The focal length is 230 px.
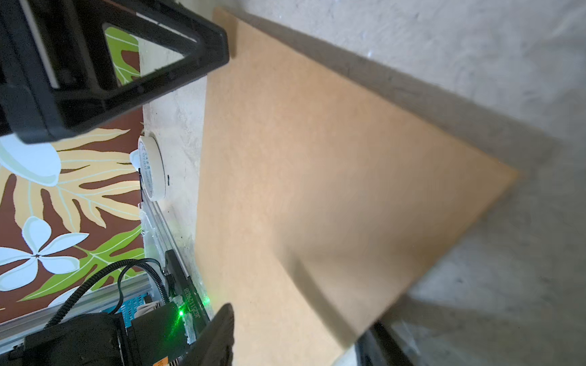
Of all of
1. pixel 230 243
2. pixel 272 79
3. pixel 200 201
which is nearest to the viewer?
pixel 272 79

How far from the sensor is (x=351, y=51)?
83 millimetres

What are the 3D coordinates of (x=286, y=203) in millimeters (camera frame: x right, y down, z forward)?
(-3, 10, 114)

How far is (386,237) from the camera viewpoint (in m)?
0.079

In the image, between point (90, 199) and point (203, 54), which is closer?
point (203, 54)

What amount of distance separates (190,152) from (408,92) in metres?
0.214

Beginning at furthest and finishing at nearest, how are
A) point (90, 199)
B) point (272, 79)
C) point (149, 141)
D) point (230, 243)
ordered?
point (90, 199) → point (149, 141) → point (230, 243) → point (272, 79)

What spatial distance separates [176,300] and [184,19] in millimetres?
312

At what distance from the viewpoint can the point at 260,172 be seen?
0.128 metres

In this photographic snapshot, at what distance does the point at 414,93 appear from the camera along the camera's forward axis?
70 millimetres

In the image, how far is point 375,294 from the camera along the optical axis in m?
0.086

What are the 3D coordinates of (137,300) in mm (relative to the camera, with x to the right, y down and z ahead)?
(-401, 283, 579)

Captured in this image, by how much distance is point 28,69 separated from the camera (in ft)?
0.250

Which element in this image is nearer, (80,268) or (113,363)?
(113,363)

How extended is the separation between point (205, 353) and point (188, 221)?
0.748 feet

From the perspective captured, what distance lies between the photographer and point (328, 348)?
109 mm

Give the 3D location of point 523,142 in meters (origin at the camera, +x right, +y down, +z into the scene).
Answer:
(0.055, -0.009, 0.055)

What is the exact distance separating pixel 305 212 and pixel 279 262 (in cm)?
3.9

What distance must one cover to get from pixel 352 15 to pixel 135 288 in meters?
0.697

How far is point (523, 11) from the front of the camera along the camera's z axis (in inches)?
2.04

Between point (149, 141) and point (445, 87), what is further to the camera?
point (149, 141)

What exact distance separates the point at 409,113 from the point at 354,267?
0.184ft

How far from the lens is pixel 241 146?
5.49 inches
